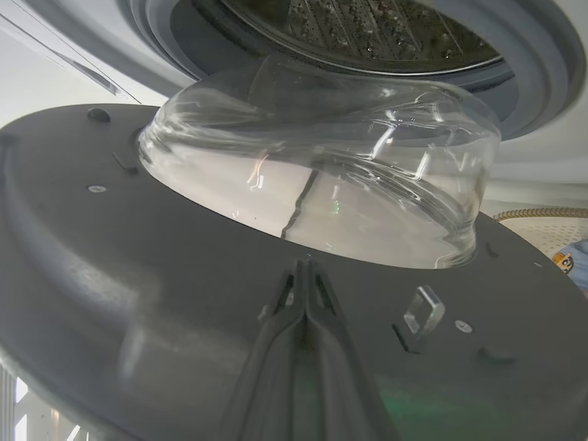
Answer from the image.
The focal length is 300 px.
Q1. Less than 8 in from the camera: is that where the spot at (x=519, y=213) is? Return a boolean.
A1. false

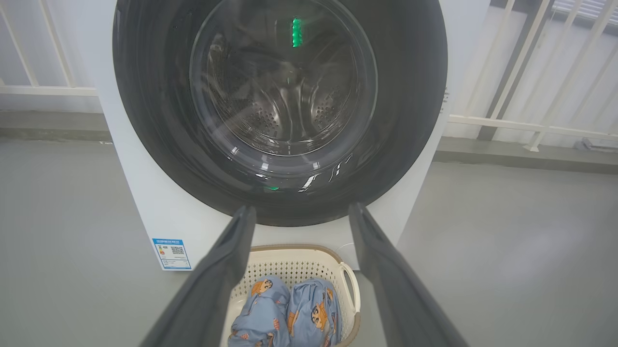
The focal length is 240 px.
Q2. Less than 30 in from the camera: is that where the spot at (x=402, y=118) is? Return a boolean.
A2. true

